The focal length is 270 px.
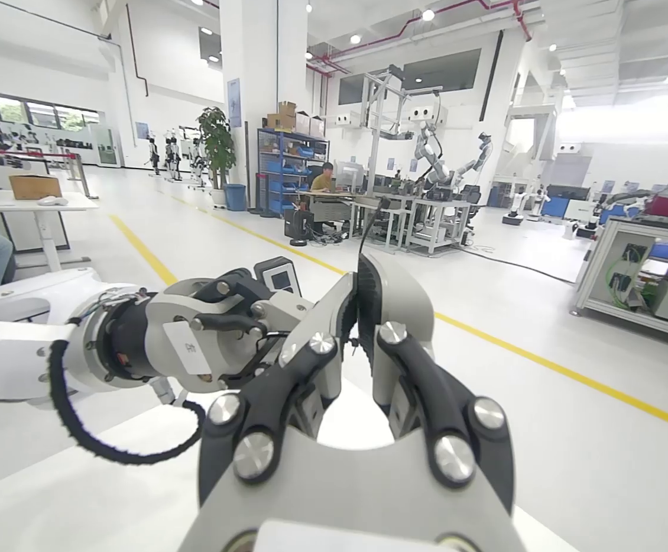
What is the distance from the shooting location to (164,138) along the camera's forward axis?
6.82 meters

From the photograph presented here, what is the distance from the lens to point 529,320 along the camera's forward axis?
2.23m

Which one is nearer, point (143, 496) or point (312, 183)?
point (143, 496)

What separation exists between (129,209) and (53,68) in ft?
13.28

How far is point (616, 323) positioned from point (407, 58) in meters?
6.96

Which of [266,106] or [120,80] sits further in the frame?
[120,80]

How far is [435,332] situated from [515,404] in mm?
702

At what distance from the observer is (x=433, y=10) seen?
507.7 cm

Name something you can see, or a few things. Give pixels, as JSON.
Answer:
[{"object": "black zip tie", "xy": [369, 223]}]

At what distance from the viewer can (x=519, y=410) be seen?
53.65 inches

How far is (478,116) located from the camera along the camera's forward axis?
5533 mm

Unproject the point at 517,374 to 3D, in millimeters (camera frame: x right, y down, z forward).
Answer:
(1194, 639, 1612)

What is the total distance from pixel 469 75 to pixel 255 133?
15.930ft

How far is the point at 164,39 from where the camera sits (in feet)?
20.54

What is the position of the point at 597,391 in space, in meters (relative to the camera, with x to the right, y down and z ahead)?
(1.634, 0.717, 1.503)

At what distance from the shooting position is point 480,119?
217.18 inches

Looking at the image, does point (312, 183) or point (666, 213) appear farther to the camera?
point (312, 183)

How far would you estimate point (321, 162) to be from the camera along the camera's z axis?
5060 millimetres
